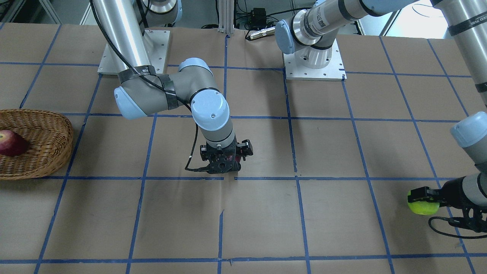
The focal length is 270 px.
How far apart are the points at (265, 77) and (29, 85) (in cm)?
90.2
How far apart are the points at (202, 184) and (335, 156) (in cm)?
45.6
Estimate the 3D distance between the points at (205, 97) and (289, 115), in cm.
50.4
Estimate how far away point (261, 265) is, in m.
0.732
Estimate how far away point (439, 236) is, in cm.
78.9
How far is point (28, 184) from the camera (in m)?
0.809
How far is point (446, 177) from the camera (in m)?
0.895
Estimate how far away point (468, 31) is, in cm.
58.4
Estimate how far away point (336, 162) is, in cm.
90.2
